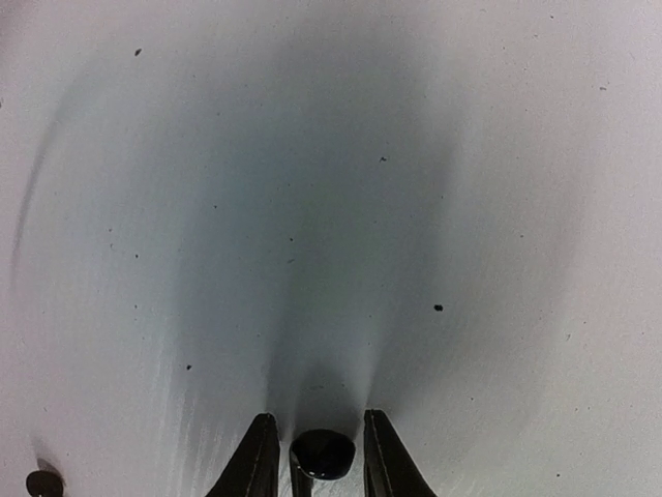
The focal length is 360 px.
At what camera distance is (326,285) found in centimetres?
9.4

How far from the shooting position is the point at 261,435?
83 mm

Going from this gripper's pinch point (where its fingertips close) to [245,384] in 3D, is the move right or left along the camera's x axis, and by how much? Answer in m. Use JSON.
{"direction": "left", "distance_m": 0.022}

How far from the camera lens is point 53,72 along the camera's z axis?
9.7 cm

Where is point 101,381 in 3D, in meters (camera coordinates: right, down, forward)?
(-0.077, 0.046, 0.101)

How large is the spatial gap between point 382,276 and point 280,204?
3.3cm

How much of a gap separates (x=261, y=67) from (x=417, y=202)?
0.058m

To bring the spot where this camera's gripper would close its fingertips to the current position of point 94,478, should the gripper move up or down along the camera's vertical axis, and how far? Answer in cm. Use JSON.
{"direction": "down", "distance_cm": 4.3}

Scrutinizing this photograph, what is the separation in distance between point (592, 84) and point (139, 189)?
149 mm

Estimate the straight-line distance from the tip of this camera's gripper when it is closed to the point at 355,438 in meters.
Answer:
0.011

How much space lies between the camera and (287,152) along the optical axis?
93 mm

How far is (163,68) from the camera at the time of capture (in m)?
0.094

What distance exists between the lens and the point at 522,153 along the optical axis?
8.9 centimetres

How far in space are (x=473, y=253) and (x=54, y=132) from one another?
145mm

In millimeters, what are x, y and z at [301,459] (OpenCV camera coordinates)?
(-6, 60, 89)

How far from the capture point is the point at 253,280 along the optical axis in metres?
0.095

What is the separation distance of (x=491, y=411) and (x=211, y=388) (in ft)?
0.281

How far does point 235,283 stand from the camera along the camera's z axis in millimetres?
96

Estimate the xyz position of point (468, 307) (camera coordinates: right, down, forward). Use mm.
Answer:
(40, 16, 92)

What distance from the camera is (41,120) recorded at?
0.323ft

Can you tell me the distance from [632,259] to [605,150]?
1.45 inches

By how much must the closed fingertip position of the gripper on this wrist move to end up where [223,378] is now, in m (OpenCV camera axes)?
(-0.029, -0.014, 0.004)
